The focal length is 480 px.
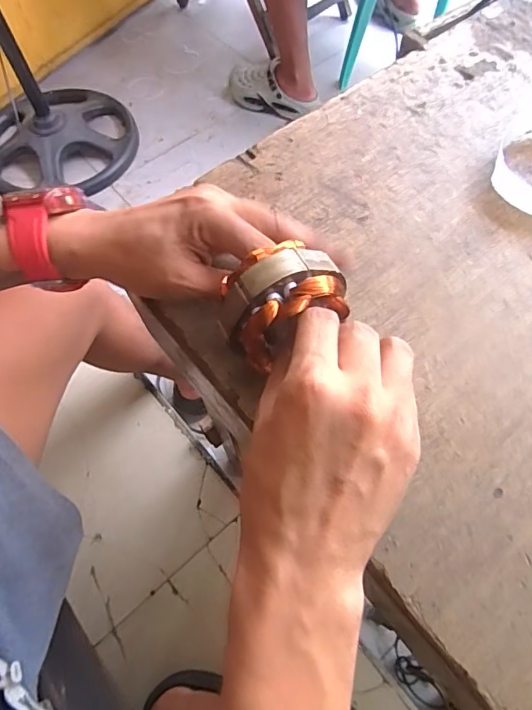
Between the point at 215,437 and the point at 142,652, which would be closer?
the point at 142,652

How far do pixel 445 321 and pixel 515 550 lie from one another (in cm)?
14.7

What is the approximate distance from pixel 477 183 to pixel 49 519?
0.488m

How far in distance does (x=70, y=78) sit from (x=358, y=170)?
145.0cm

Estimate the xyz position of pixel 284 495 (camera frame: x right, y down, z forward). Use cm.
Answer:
(0.9, 6.0, 20.6)

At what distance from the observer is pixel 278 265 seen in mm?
245

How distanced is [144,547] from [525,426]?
61.4cm

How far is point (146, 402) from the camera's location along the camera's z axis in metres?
0.838

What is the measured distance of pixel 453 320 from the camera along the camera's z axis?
12.79 inches

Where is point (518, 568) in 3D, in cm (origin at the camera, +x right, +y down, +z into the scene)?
(13.9, 11.6, 25.8)

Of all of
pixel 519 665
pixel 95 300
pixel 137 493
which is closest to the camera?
pixel 519 665

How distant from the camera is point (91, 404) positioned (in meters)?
0.847

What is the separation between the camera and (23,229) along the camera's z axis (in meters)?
0.302

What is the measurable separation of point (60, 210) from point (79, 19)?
63.44 inches

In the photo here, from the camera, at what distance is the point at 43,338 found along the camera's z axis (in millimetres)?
485

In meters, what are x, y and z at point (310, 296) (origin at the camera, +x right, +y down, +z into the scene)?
(0.024, -0.031, 0.246)

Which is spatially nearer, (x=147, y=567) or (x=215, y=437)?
(x=147, y=567)

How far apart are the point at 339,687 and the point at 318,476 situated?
8.6 centimetres

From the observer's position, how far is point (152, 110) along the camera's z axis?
145.8 centimetres

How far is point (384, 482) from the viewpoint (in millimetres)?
211

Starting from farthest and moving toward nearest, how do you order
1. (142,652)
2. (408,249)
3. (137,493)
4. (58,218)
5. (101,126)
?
(101,126) > (137,493) > (142,652) > (408,249) > (58,218)

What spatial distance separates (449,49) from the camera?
0.443 metres

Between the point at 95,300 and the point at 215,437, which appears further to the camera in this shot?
the point at 215,437
